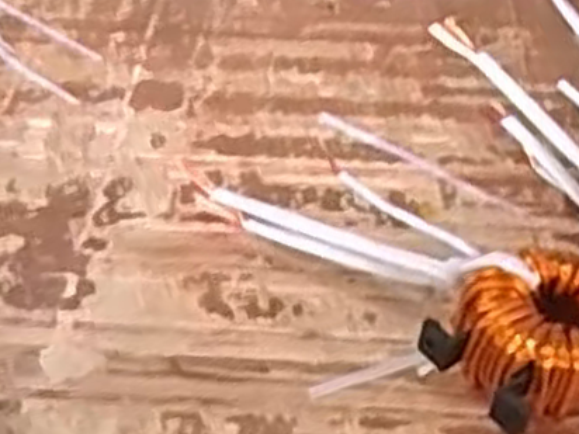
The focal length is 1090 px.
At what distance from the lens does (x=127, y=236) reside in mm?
598

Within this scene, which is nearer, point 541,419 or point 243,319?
point 541,419

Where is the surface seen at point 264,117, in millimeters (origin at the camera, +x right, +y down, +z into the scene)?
(-16, -64, 687)

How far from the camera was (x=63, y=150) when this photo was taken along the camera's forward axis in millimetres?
655

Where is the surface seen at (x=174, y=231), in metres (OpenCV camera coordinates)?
(-0.063, 0.007, 0.603)

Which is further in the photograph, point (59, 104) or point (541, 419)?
point (59, 104)

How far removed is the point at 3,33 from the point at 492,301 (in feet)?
1.406

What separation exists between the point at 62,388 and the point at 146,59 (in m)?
0.288

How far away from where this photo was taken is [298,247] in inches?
23.04

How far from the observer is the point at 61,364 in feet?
1.717

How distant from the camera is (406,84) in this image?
0.715m

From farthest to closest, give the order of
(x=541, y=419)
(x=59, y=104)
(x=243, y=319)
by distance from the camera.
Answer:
(x=59, y=104)
(x=243, y=319)
(x=541, y=419)

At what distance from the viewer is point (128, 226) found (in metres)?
0.603

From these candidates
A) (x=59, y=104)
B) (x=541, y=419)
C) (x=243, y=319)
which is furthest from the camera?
(x=59, y=104)

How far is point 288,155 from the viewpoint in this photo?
25.81 inches

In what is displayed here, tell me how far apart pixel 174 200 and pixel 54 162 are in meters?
0.083

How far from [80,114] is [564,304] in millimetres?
332

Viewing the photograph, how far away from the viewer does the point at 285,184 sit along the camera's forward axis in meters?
0.634

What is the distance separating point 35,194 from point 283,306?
16.5 cm

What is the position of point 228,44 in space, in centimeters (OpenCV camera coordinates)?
(-4.2, -12.0, 74.8)

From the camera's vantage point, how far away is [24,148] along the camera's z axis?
66.0cm

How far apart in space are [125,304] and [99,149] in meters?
0.135
